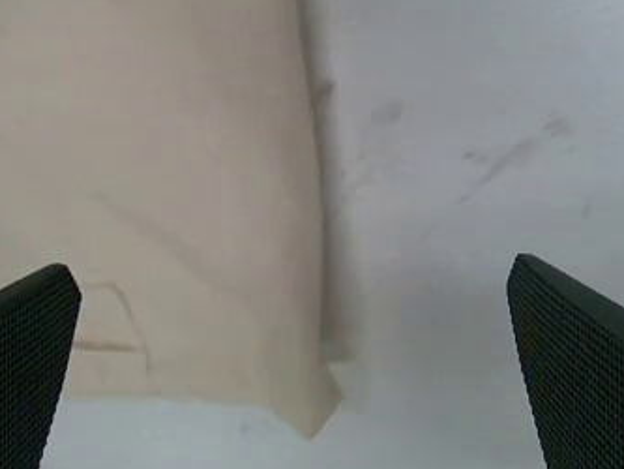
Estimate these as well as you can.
[request] Tell me whether the spot at pixel column 488, row 241 is closer to the camera than the spot at pixel column 248, row 406. Reply YES or NO.
[reply] YES.
[request] What is the distance between the camera and the spot at pixel column 122, row 417? No need to be exact.
[reply] About 41 cm.
[request] Distance, the spot at pixel column 214, row 68 to the spot at pixel column 488, row 241? No need to be exact.
[reply] About 13 cm.
